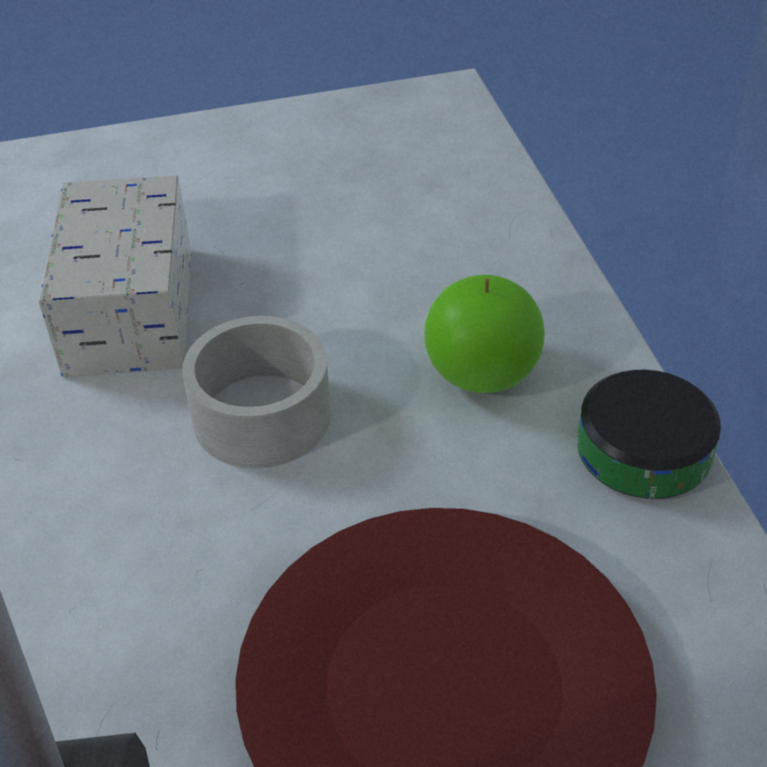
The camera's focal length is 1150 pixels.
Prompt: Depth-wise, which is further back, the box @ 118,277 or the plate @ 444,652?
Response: Depth comparison of the box @ 118,277 and the plate @ 444,652: the farther is the box.

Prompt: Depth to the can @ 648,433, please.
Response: The z-distance from the camera to the can @ 648,433 is 697mm.

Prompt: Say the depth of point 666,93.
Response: Along the camera's viewing axis, point 666,93 is 2726mm out.

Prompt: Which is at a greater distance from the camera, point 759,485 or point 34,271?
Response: Of point 759,485 and point 34,271, the one with the larger depth is point 759,485.

